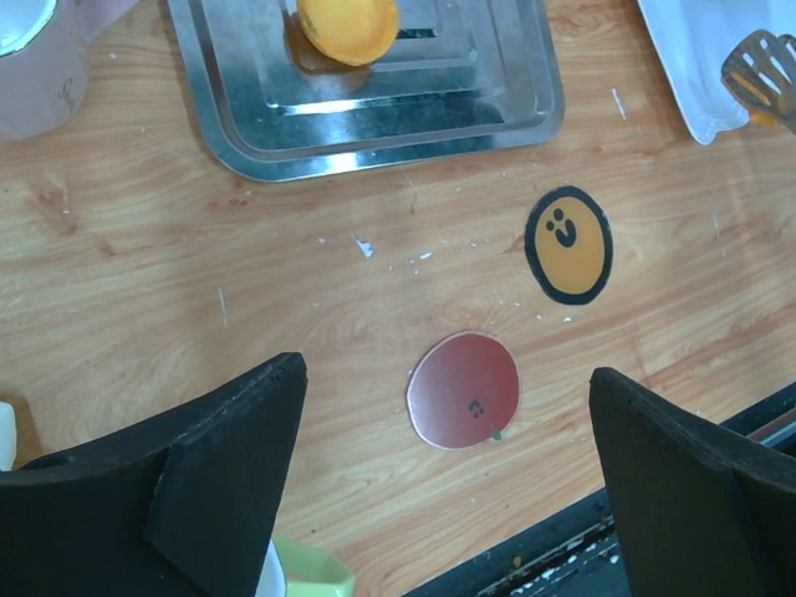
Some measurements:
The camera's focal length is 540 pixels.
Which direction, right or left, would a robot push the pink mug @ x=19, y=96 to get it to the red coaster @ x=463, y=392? right
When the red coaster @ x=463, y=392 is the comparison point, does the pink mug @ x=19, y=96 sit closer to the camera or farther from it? closer
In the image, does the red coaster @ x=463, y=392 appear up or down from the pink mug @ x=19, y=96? down
